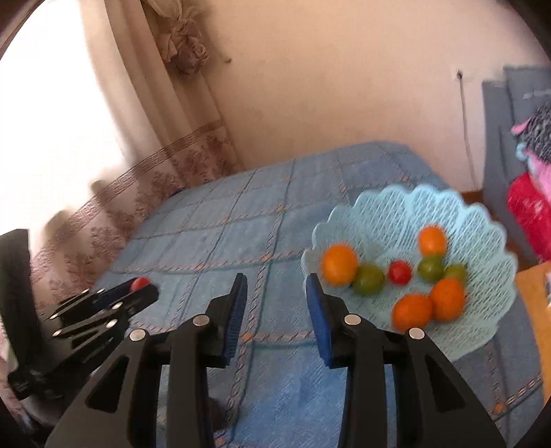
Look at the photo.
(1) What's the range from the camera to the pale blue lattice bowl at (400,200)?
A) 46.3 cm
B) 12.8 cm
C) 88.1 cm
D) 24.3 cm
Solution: D
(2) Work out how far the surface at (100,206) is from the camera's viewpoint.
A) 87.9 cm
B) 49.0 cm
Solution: B
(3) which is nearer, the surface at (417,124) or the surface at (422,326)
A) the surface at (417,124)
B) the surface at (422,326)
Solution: B
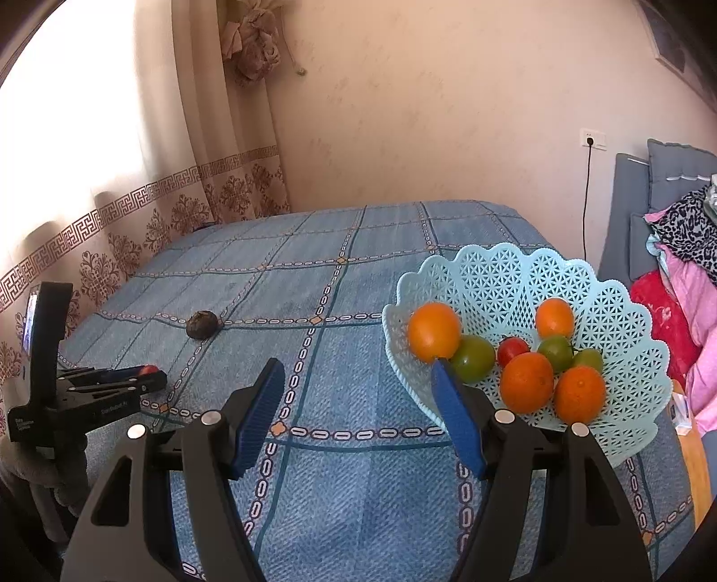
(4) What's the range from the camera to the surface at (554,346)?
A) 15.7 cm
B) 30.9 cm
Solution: A
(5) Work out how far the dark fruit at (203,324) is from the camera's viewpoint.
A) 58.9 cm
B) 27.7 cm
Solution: B
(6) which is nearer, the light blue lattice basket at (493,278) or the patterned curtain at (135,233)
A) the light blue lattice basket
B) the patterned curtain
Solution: A
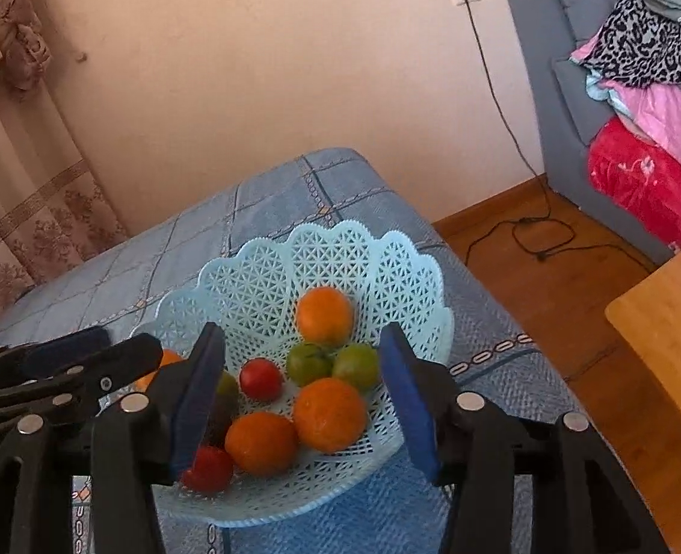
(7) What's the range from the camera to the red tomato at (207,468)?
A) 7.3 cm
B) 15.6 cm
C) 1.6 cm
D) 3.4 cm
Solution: B
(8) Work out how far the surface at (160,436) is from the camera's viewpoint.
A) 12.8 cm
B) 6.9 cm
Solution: B
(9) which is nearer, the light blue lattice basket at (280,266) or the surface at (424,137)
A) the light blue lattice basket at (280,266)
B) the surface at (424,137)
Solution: A
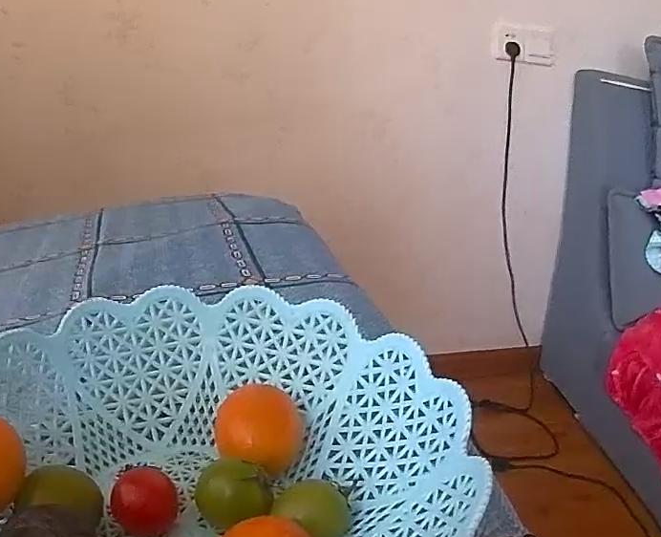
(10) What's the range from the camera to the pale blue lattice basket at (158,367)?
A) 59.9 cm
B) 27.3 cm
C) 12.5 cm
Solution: B
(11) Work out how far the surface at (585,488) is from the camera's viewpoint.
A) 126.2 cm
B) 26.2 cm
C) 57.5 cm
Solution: A
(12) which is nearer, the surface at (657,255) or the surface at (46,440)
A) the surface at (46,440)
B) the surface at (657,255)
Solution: A
